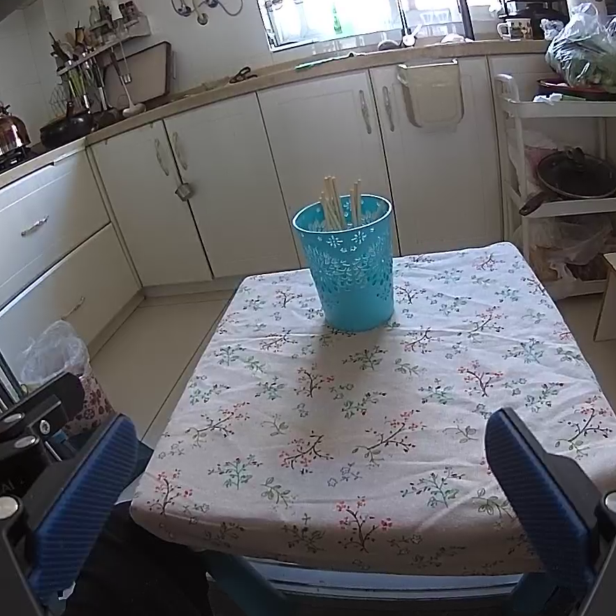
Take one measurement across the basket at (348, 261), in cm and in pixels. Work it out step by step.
True size ≈ 10.5 cm
Edges: (311, 271), (392, 257)
Size in the image = √((392 - 311)² + (271 - 257)²) = 82 px
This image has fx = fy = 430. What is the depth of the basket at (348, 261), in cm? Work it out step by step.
Depth = focal length × true size / size in the image = 430 × 10.5 / 82 = 55.1 cm
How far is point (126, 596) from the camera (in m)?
0.300
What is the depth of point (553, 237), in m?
1.088
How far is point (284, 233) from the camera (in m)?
1.511
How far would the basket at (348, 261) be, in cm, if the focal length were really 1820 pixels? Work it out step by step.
Depth = focal length × true size / size in the image = 1820 × 10.5 / 82 = 233.0 cm
